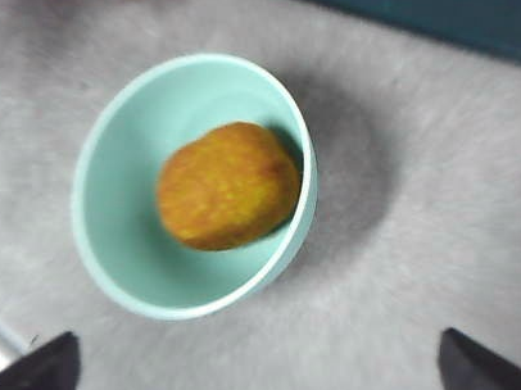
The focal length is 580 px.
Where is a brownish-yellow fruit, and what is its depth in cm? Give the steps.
Location: (229, 186)
Endpoints: (162, 220), (288, 157)
Size in pixels = √((288 − 162)² + (220 − 157)²) = 141 px
Actual size ≈ 6.7 cm
Distance from the camera = focal length × actual size ÷ size in pixels = 580 × 6.7 ÷ 141 = 27.6 cm
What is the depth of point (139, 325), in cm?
31.4
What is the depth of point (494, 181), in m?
0.26
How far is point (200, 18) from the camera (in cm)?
34.3
